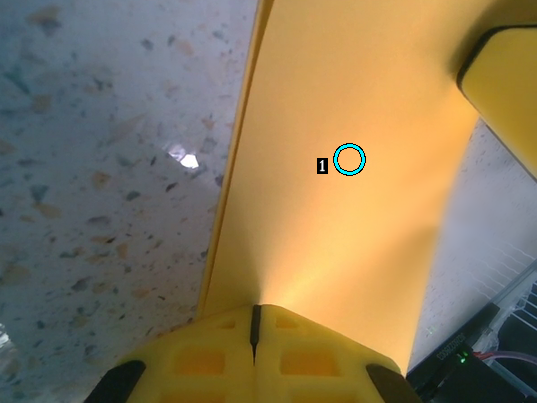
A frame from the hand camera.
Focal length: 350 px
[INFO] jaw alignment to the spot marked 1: 2.2 centimeters right / 4.3 centimeters up.
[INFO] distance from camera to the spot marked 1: 8.2 centimeters.
